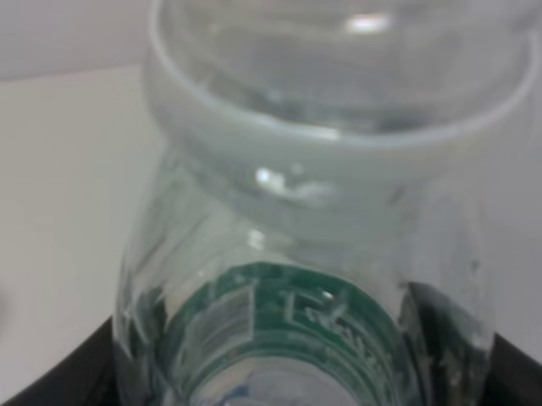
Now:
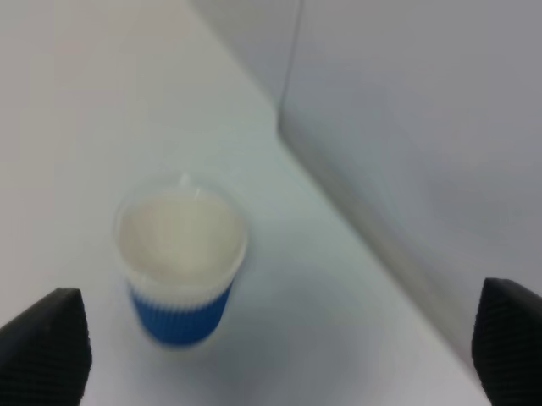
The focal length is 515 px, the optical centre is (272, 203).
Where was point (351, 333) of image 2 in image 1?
out of view
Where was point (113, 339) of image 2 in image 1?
out of view
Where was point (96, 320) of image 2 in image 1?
out of view
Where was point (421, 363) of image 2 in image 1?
out of view
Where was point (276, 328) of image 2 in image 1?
out of view
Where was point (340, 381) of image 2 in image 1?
out of view
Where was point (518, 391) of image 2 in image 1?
on the gripper
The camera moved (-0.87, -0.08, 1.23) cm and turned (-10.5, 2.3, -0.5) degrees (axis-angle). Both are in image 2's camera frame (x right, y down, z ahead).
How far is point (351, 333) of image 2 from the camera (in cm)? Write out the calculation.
Match in image 1: out of view, so can't triangulate
Depth by eye: about 38.9 cm
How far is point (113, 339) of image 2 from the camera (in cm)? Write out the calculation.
Match in image 1: out of view, so can't triangulate
Depth by eye: about 36.0 cm
